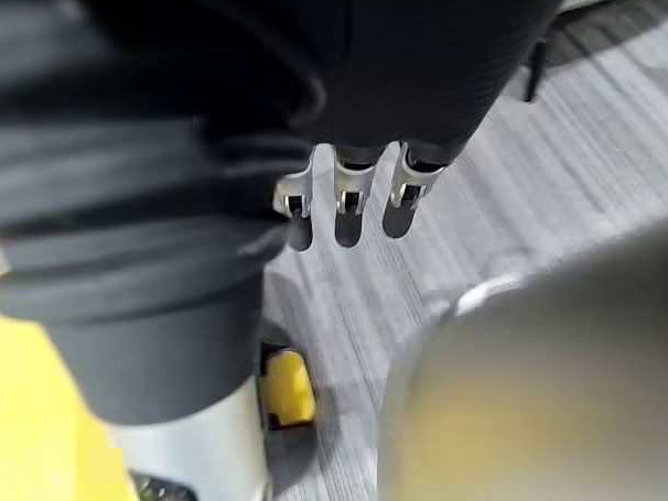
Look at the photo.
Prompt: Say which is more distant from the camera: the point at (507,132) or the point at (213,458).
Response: I think the point at (507,132).

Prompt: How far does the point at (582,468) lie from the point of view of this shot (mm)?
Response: About 146mm from the camera.

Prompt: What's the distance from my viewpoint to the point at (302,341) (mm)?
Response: Around 610mm.

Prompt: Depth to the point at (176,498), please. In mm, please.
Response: Roughly 55mm.

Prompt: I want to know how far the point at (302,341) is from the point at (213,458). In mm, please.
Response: Roughly 570mm in a straight line.

